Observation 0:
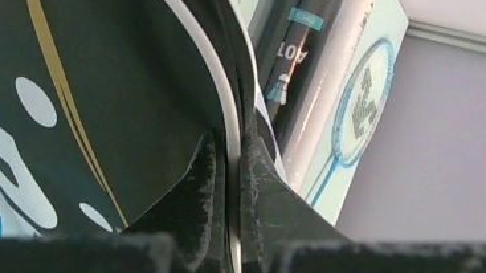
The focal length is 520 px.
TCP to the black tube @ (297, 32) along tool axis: 29.2 centimeters.
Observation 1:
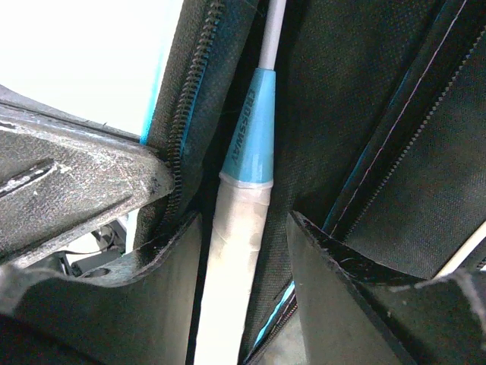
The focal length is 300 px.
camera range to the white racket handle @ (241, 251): 13.5 centimeters.
